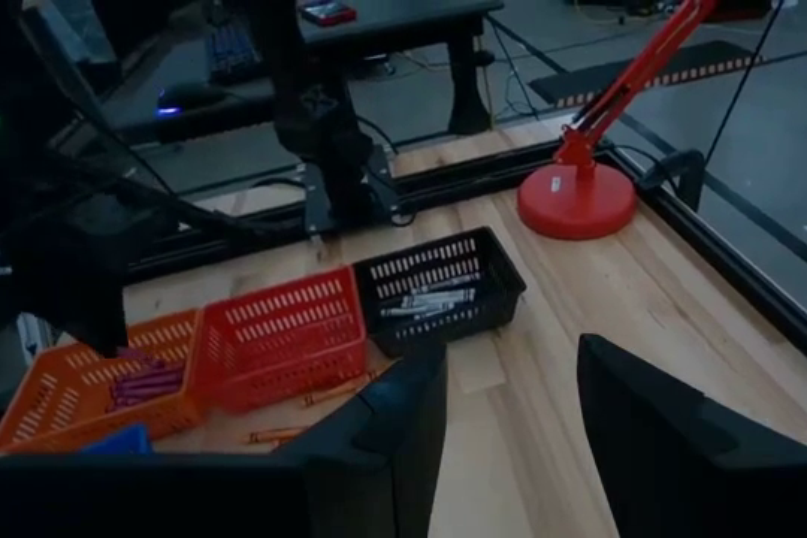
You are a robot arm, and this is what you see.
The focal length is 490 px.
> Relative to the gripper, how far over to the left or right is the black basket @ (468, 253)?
11 mm left
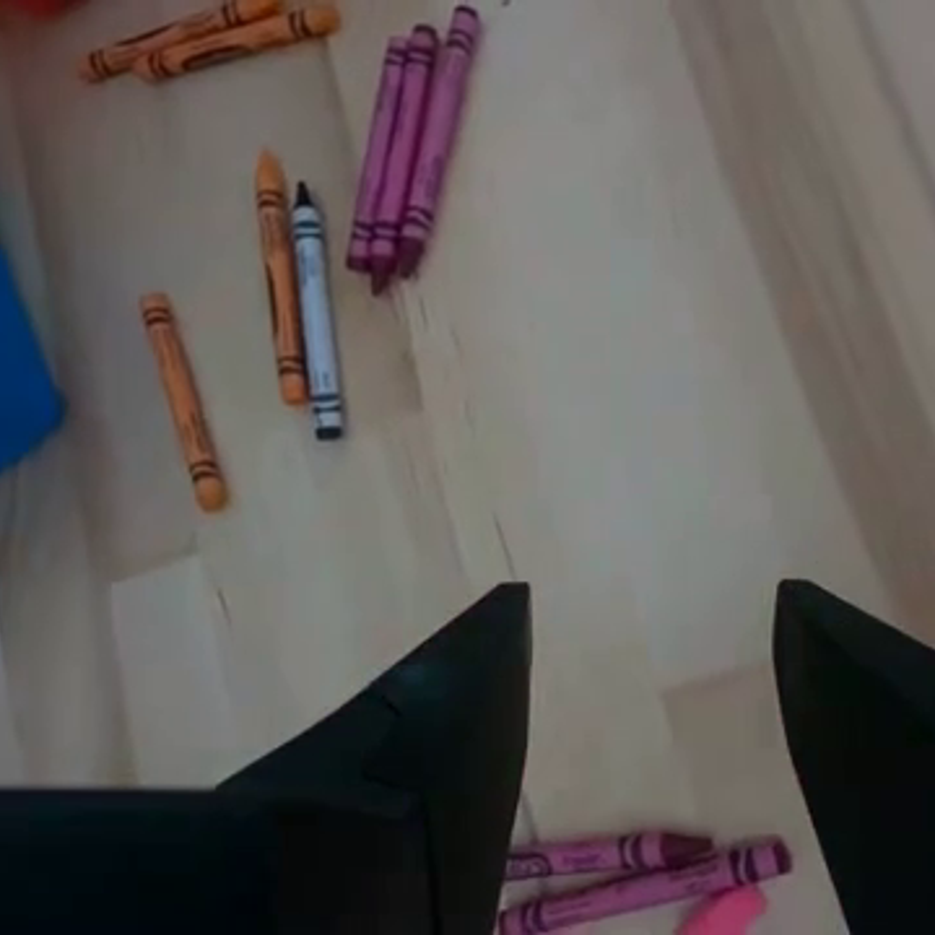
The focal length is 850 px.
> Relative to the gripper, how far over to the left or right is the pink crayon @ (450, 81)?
52 mm left
